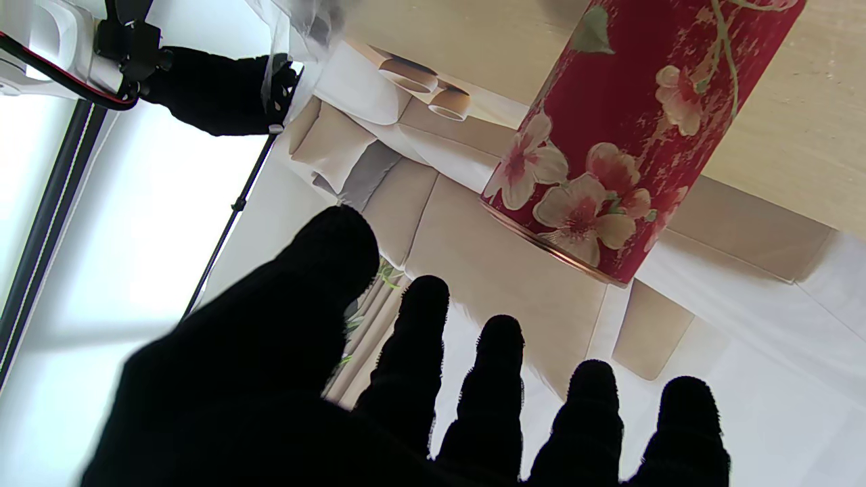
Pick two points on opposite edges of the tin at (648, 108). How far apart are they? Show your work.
True span ≈ 9.2 cm
Edge pixels: (561, 54), (714, 149)
Span in the image = sqrt((714 - 561)^2 + (149 - 54)^2) = 180 px
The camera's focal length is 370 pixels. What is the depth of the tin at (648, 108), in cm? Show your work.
Distance from the camera = focal length * true span / span in the image = 370 * 9.2 / 180 = 18.9 cm
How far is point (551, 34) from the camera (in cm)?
33.6
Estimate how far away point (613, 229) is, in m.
0.18
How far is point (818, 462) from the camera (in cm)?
44.0
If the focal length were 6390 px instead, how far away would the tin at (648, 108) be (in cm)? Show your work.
Distance from the camera = focal length * true span / span in the image = 6390 * 9.2 / 180 = 326.6 cm
